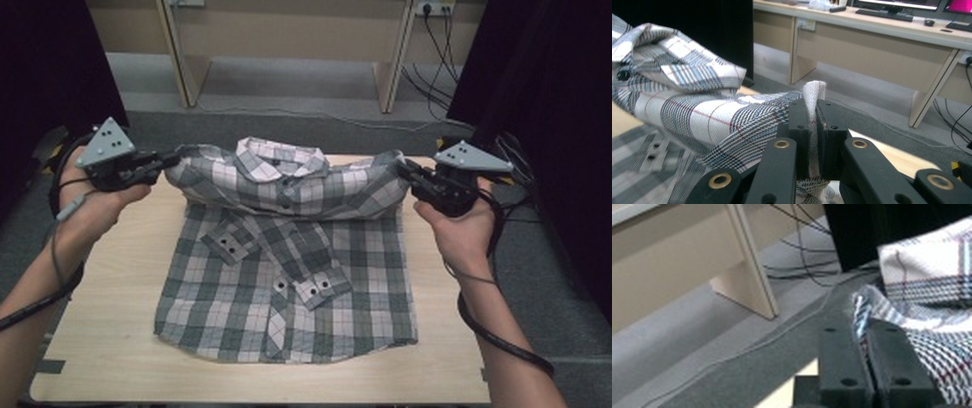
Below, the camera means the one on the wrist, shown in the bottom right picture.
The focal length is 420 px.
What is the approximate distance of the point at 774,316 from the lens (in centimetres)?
199.4

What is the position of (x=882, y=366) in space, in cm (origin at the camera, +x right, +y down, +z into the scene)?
(1.9, 1.3, 8.6)

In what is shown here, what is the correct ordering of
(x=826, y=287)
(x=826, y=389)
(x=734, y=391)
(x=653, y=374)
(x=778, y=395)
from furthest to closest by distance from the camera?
(x=826, y=287) > (x=653, y=374) > (x=734, y=391) > (x=778, y=395) > (x=826, y=389)

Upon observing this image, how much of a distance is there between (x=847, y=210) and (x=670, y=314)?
3.830 feet

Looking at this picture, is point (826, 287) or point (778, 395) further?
point (826, 287)

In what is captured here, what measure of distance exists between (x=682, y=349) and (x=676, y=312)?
38.4cm

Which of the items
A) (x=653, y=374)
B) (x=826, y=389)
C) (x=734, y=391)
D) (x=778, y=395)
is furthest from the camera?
(x=653, y=374)

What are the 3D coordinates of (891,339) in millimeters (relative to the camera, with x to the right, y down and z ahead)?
(25, 8, 102)

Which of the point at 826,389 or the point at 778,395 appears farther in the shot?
the point at 778,395

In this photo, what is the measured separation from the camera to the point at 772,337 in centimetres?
186.3

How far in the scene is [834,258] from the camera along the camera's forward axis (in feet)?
7.608

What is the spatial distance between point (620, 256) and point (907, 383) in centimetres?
154.9

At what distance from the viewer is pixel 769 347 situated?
5.948ft

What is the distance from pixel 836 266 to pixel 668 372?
3.282ft

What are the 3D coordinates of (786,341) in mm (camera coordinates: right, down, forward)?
(-22, 156, 1813)

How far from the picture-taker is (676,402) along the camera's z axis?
1.669m

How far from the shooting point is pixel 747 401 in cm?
155.9

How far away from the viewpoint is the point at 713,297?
2368 mm

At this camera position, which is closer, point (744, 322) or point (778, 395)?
point (778, 395)

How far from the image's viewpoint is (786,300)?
208.9cm

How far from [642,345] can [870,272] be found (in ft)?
3.940

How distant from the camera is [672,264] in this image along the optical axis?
1616 millimetres

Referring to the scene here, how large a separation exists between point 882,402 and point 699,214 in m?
1.626
